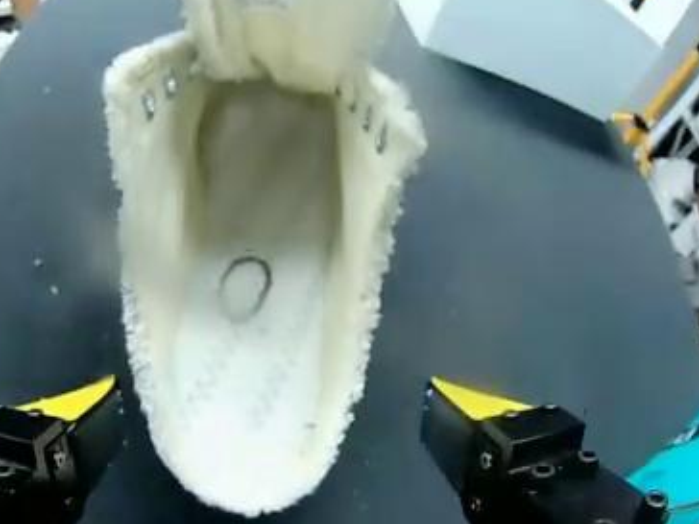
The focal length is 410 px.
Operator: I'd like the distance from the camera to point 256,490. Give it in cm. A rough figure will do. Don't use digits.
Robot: eleven centimetres
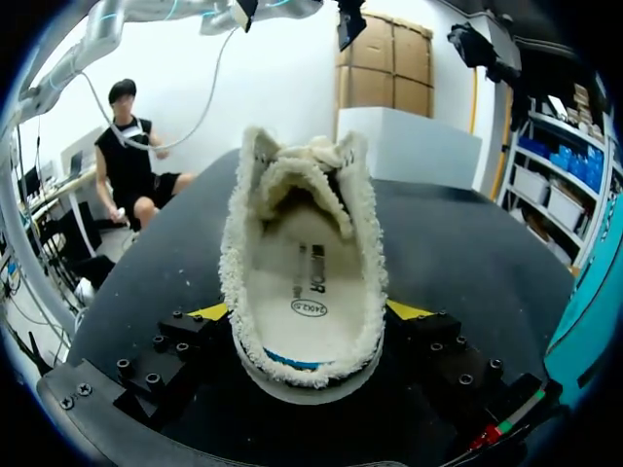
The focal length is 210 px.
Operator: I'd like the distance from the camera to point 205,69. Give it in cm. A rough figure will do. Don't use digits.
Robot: one hundred three centimetres
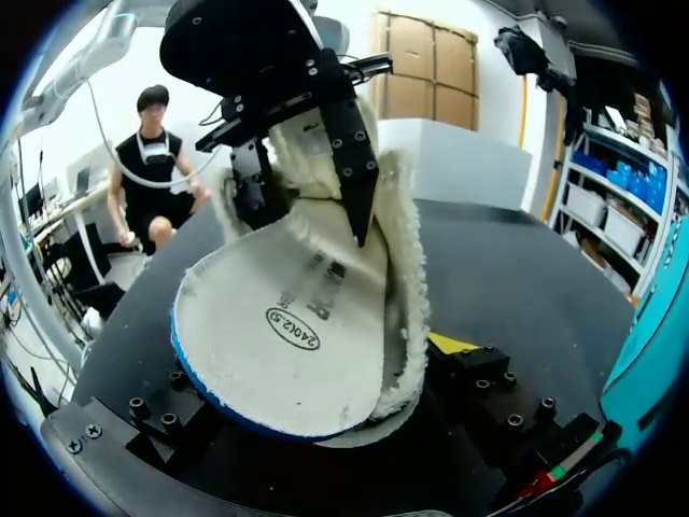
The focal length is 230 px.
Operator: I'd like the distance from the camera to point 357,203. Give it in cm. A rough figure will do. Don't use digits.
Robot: eleven centimetres
